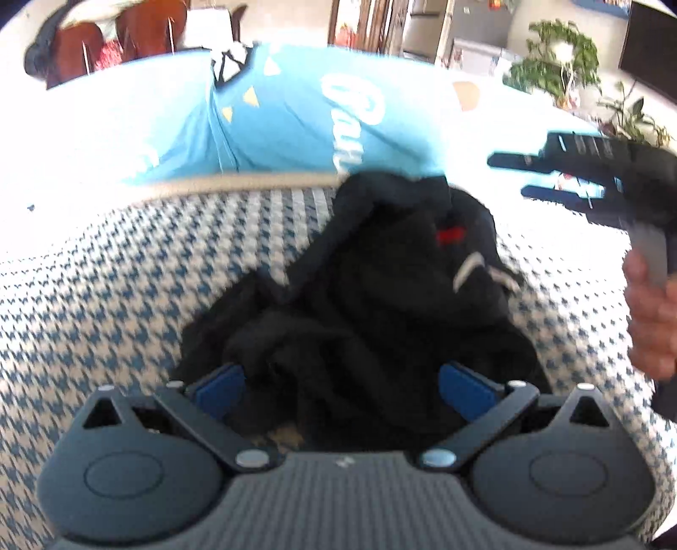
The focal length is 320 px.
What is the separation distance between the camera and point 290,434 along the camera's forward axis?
18.1 cm

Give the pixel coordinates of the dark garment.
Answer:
(381, 304)

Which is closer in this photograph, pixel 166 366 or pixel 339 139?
pixel 166 366

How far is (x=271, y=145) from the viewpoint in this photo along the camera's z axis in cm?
35.3

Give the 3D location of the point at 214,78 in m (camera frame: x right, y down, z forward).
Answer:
(-0.158, -0.257, 0.292)

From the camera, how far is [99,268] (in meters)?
0.24

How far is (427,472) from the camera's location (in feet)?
0.19

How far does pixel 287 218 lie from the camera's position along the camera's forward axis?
0.32 meters

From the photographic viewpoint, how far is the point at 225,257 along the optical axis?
10.77 inches

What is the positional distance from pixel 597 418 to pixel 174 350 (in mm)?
247

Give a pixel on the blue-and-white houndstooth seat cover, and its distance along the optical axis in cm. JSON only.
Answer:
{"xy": [127, 275], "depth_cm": 24.4}

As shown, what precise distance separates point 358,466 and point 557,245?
0.44 meters

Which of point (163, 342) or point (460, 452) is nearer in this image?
point (460, 452)

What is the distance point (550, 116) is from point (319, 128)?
0.42 metres

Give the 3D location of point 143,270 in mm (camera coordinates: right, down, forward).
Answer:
(-189, -20, 251)

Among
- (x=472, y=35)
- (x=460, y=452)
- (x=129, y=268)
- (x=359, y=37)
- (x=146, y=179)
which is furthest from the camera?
(x=359, y=37)

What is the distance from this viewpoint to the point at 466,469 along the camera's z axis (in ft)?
0.19

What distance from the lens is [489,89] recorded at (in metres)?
0.38

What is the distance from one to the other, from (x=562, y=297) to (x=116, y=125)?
586 millimetres
